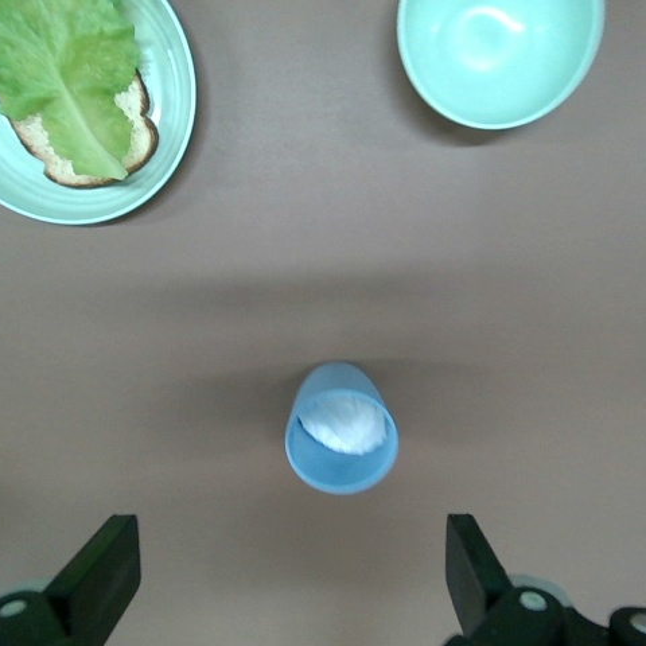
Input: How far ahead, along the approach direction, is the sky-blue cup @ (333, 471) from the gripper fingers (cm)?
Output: 23.4 cm
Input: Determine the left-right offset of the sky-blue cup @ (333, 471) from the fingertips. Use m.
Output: 0.014 m to the right
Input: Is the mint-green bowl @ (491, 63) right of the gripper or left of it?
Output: Right
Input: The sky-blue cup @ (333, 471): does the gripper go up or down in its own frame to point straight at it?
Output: Down
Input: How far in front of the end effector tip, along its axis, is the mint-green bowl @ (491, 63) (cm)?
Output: 25.3 cm
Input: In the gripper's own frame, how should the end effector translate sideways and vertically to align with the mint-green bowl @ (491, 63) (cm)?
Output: 13.5 cm to the right and 24.3 cm up
